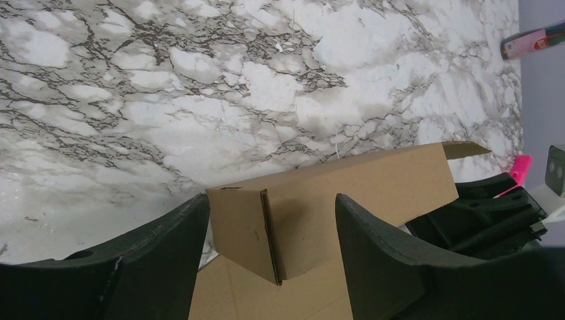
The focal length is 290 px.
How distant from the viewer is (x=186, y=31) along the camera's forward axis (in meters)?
0.22

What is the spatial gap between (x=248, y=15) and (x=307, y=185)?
0.559 ft

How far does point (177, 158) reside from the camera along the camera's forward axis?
21.2 centimetres

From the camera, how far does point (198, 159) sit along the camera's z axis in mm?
221

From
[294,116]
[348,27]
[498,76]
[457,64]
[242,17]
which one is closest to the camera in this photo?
[242,17]

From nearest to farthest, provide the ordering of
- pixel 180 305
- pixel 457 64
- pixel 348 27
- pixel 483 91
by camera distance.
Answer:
1. pixel 180 305
2. pixel 348 27
3. pixel 457 64
4. pixel 483 91

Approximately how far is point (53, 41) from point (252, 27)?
0.14 meters

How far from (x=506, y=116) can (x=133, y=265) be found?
714mm

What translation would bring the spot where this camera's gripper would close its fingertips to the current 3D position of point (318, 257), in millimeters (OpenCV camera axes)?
(26, 33, 12)

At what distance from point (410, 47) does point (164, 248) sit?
16.02 inches

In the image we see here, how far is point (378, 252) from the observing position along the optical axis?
0.08m

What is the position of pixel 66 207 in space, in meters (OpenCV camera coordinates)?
(-0.133, 0.027, 0.174)

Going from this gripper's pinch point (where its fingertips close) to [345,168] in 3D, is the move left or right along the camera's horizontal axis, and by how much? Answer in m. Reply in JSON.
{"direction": "right", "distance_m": 0.045}

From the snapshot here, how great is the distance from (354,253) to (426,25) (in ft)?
1.40

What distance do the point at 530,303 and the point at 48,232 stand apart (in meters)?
0.22

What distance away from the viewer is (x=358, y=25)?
33.0 centimetres

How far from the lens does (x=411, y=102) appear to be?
1.264ft

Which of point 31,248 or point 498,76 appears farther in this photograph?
point 498,76

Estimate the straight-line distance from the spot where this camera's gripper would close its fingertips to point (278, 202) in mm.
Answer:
5

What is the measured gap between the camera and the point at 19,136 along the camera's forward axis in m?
0.16

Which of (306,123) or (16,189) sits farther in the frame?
(306,123)

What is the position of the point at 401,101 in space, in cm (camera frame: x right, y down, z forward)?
(15.1, -8.0, 37.3)

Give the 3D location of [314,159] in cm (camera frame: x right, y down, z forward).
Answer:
(2.9, -0.4, 28.6)

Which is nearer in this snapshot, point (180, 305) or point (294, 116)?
point (180, 305)

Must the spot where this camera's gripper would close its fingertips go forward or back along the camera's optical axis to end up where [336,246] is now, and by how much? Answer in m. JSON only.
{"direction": "forward", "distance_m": 0.019}

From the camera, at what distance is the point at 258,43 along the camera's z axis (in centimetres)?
25.3

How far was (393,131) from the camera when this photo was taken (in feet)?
1.19
